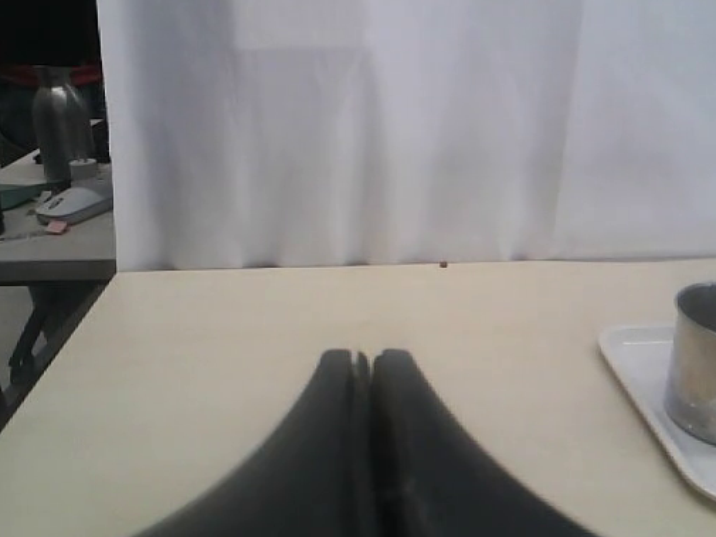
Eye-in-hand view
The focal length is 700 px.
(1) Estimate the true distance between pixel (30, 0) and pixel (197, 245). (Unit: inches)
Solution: 18.1
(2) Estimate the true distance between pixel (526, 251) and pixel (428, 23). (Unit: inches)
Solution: 9.5
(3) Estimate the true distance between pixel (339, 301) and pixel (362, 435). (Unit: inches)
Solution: 20.8
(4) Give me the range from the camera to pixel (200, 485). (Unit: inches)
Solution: 16.5
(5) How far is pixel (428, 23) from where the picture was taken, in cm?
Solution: 59.3
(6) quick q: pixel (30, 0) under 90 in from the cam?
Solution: yes
